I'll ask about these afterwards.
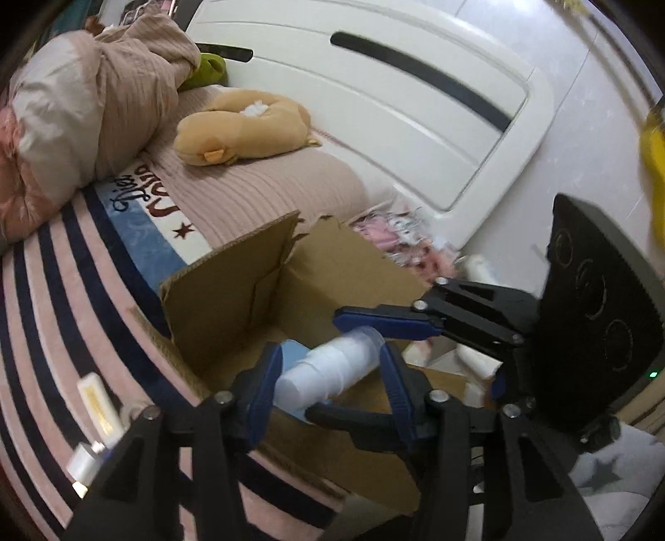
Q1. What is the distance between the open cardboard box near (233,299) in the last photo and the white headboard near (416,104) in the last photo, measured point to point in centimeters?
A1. Approx. 60.5 cm.

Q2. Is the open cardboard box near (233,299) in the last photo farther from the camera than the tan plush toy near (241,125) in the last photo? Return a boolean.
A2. False

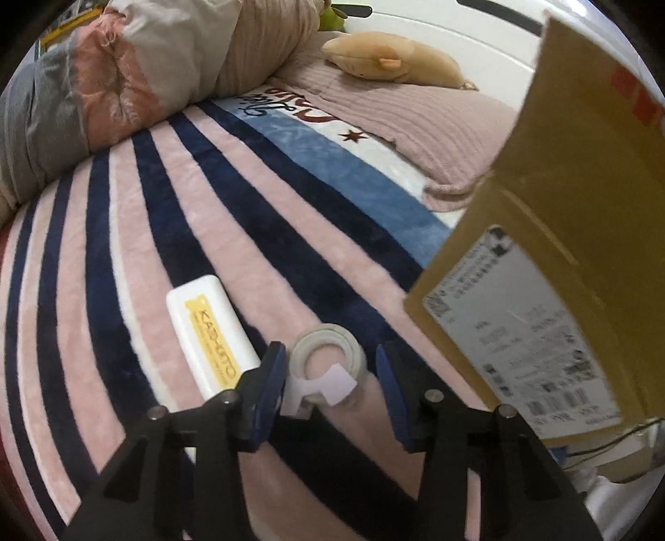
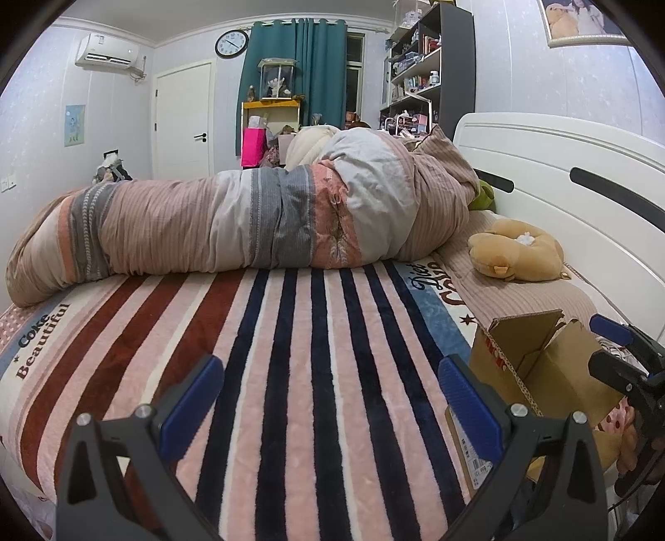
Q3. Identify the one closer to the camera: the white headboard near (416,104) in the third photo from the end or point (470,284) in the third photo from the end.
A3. Point (470,284) in the third photo from the end.

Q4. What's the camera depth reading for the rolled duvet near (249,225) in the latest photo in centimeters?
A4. Approx. 54.9 cm.

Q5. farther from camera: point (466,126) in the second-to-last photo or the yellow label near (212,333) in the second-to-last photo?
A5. Point (466,126) in the second-to-last photo.

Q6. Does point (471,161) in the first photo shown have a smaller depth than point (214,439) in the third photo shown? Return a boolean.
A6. False

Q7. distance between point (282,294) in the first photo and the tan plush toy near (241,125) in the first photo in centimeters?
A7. Approx. 32.2 cm.

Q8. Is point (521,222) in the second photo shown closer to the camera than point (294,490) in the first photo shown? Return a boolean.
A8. True

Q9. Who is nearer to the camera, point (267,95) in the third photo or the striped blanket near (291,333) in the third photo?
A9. The striped blanket near (291,333) in the third photo.

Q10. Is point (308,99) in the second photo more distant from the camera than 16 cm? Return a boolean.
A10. True

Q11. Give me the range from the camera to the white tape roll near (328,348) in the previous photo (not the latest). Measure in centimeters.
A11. Approx. 13.3 cm.

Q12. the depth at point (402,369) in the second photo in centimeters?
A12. Approx. 9.4 cm.

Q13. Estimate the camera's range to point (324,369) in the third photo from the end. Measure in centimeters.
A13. Approx. 11.5 cm.

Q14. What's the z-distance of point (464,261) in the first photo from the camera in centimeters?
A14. Approx. 65.3 cm.

